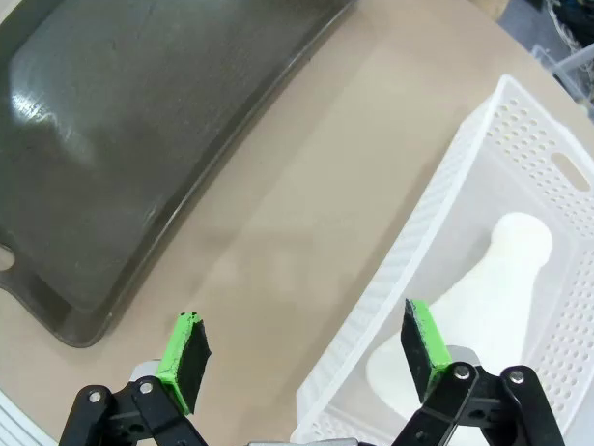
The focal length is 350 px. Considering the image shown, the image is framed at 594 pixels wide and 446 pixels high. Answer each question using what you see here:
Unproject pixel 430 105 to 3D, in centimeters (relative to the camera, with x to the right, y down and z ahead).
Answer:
(11.5, -10.2, 27.8)

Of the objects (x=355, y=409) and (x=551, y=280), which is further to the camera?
(x=551, y=280)

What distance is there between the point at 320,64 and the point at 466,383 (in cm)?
25.6

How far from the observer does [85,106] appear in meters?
0.238

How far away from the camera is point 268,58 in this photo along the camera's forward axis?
0.261 m

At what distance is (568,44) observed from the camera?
1430mm

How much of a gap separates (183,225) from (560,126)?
30.2cm

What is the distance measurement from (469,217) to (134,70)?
0.991 feet

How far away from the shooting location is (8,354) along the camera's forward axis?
0.211 m

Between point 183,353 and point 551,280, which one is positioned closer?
point 183,353

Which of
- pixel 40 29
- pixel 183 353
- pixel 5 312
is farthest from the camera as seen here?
pixel 40 29

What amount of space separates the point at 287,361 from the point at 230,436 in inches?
3.02

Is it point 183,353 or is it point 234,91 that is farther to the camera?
point 234,91

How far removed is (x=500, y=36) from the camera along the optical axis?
0.996 feet

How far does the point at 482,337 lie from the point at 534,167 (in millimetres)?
166

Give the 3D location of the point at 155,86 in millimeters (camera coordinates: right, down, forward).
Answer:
(-111, -108, 247)

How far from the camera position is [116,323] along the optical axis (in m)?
0.228

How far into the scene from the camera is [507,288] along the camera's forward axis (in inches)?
8.35

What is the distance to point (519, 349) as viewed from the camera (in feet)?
0.660

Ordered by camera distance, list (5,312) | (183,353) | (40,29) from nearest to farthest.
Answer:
(183,353), (5,312), (40,29)

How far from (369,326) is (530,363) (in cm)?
21.4

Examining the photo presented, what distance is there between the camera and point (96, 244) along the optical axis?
230 mm

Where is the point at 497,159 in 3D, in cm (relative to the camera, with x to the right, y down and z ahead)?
(18.3, -5.9, 28.1)
